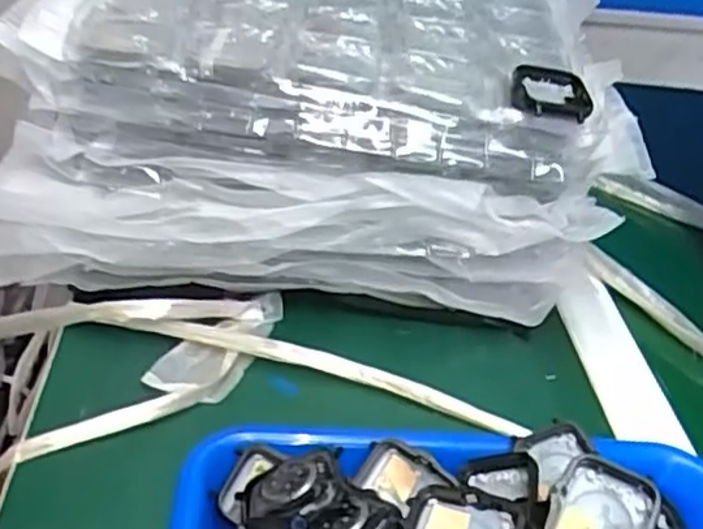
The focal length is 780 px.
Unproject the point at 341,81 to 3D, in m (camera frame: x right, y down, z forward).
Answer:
(-0.005, -0.093, 0.391)

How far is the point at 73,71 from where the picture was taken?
0.399m

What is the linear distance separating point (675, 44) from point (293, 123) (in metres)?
1.168

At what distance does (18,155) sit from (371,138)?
0.199 m

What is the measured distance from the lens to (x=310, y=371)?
42.6 cm

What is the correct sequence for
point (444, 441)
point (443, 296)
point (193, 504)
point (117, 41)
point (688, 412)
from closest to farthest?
point (193, 504), point (444, 441), point (117, 41), point (443, 296), point (688, 412)

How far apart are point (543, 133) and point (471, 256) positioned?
82mm

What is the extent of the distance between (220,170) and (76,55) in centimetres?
9.6

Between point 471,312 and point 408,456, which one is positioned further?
point 471,312

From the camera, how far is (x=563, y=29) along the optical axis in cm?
49.3

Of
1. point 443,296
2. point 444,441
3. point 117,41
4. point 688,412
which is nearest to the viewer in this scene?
point 444,441

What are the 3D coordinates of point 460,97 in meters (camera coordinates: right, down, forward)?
(0.057, -0.088, 0.406)

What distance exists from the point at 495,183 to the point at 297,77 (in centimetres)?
12.0

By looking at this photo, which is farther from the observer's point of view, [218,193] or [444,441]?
[218,193]

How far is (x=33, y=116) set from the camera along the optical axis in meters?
0.417

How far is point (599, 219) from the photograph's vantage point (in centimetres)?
42.7

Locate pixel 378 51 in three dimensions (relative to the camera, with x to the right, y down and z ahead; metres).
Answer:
(0.015, -0.120, 0.435)

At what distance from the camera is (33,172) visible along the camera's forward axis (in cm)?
42.8

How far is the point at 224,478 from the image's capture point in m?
0.337

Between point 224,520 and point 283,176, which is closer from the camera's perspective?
point 224,520

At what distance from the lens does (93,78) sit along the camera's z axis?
0.397m

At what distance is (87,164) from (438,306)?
21.6 cm

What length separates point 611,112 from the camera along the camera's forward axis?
0.415m
